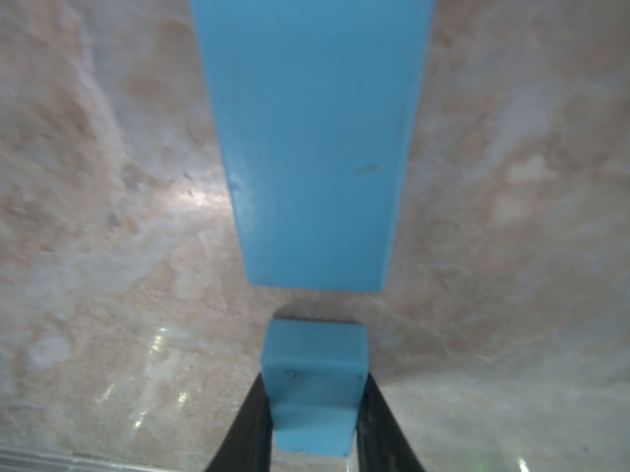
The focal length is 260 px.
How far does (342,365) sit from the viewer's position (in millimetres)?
72

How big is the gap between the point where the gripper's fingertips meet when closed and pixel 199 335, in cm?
4.8

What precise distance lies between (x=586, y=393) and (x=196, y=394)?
152 mm

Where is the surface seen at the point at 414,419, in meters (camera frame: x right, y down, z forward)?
(0.043, 0.074, 0.113)

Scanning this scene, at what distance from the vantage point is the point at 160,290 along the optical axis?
0.085 meters

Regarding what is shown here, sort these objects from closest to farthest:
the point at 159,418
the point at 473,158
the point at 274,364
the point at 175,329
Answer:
the point at 473,158
the point at 274,364
the point at 175,329
the point at 159,418

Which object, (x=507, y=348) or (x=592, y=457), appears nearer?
(x=507, y=348)

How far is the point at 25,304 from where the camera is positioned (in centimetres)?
9.7

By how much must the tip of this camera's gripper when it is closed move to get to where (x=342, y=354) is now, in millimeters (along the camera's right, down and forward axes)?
(5, -20, -22)

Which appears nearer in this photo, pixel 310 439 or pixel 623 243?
pixel 623 243

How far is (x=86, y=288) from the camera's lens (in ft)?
0.289

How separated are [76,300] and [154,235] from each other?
0.155ft

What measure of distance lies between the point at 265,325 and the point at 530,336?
82 millimetres

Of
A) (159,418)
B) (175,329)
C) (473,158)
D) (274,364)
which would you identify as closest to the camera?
(473,158)

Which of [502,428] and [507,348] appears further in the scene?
[502,428]

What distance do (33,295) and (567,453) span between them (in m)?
0.222

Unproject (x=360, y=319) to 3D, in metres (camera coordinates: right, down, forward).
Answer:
(0.014, 0.024, 0.082)

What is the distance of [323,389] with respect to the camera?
7.7 centimetres

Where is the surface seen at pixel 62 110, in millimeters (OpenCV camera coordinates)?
(-53, -25, 57)

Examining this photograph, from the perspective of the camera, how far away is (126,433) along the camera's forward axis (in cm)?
15.6

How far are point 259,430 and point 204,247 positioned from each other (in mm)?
47

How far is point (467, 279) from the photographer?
0.069m

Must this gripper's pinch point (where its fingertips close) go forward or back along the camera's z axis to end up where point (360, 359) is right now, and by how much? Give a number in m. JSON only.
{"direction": "back", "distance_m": 0.023}

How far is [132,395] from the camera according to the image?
12.7 cm

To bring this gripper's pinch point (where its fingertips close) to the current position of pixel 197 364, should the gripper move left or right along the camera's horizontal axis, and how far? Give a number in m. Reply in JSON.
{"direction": "left", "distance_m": 0.049}

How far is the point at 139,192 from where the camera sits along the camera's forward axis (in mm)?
66

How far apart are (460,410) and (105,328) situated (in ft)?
0.458
